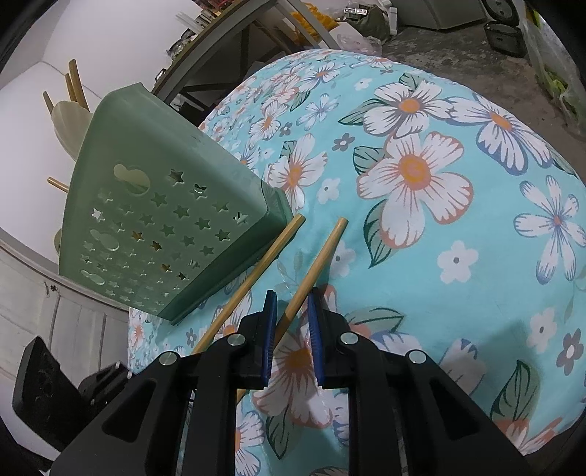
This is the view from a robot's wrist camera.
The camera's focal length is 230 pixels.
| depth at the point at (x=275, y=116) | 23 cm |
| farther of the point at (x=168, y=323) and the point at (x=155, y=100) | the point at (x=168, y=323) |
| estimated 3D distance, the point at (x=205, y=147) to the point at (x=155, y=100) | 5 cm |
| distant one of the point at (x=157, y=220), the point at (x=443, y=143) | the point at (x=157, y=220) |
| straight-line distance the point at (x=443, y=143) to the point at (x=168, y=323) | 29 cm |
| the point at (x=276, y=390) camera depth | 10 cm |
